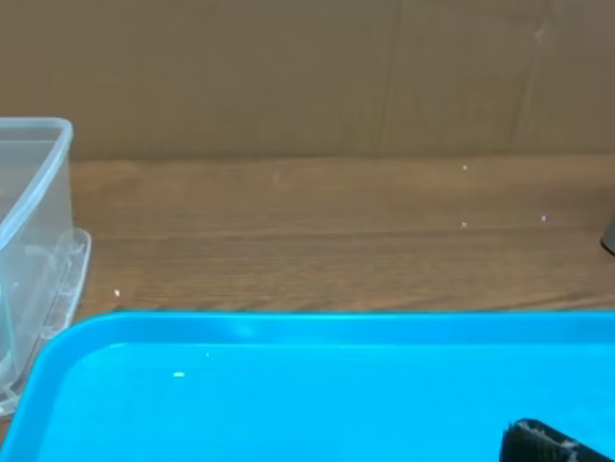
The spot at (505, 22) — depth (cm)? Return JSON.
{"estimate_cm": 58.9}
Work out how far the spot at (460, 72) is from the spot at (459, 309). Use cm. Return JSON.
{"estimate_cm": 29.2}
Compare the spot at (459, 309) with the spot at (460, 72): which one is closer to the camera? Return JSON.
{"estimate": "spot at (459, 309)"}
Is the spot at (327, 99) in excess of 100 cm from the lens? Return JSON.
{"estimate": false}
